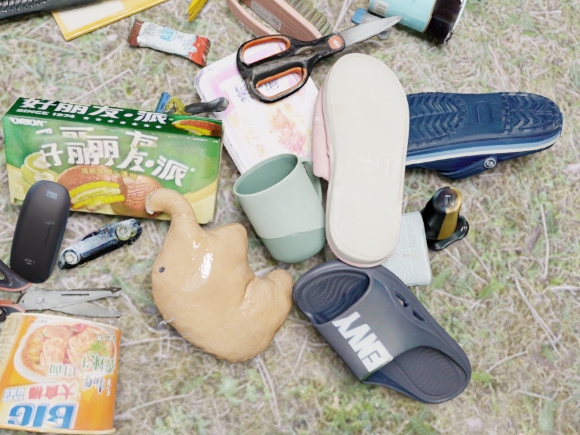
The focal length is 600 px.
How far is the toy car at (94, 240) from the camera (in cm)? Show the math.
Opposite edges: (57, 262), (141, 226)
Real size ~ 10.9 cm
Size in the image = sqrt((141 - 57)**2 + (262 - 226)**2) = 91 px
Distance from the camera = focal length * real size / size in the image = 600 * 10.9 / 91 = 71.9 cm
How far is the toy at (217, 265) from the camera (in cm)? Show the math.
Opposite edges: (151, 192), (260, 352)
Real size ~ 22.3 cm
Size in the image = sqrt((260 - 151)**2 + (352 - 192)**2) = 194 px
Distance from the camera = focal length * real size / size in the image = 600 * 22.3 / 194 = 69.0 cm
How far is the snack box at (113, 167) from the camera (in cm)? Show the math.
Opposite edges: (4, 147), (219, 171)
Real size ~ 25.4 cm
Size in the image = sqrt((219 - 4)**2 + (171 - 147)**2) = 216 px
Distance from the camera = focal length * real size / size in the image = 600 * 25.4 / 216 = 70.6 cm
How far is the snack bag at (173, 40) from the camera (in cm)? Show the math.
Opposite edges: (131, 30), (208, 53)
Real size ~ 10.4 cm
Size in the image = sqrt((208 - 131)**2 + (53 - 30)**2) = 80 px
Distance from the camera = focal length * real size / size in the image = 600 * 10.4 / 80 = 78.0 cm
